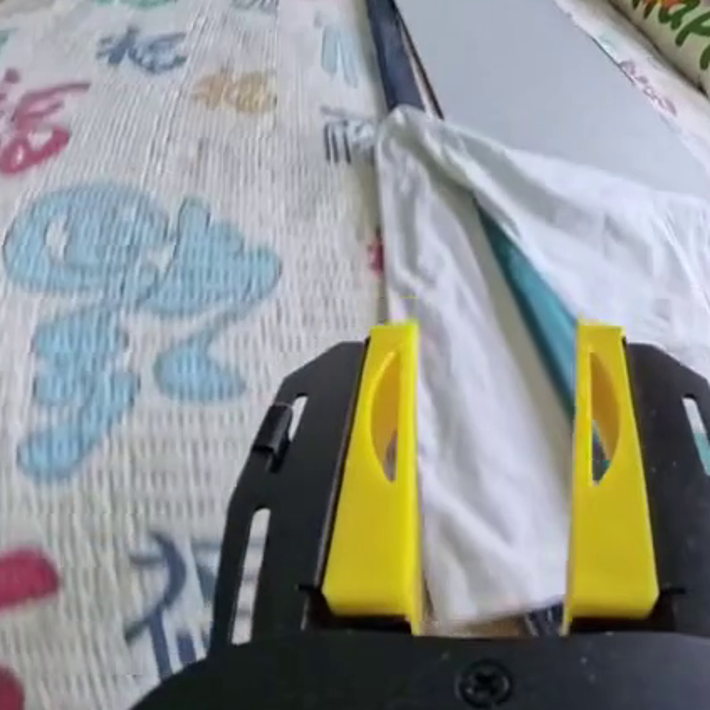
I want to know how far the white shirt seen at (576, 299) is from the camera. 405mm
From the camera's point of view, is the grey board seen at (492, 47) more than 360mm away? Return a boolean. True
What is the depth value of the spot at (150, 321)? 315mm
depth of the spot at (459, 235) 411mm
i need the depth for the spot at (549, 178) 493mm
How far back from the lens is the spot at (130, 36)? 472mm
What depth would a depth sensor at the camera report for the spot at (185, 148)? 402mm
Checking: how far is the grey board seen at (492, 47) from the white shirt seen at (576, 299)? 541mm
